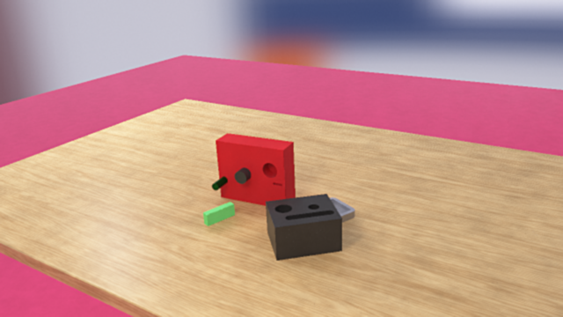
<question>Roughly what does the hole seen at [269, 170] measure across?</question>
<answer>34 mm.</answer>
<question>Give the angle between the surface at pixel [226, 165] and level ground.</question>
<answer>90 deg.</answer>
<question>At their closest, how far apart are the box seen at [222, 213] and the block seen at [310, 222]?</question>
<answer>100 mm.</answer>
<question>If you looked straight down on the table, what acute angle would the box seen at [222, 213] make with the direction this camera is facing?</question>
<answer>51 deg.</answer>
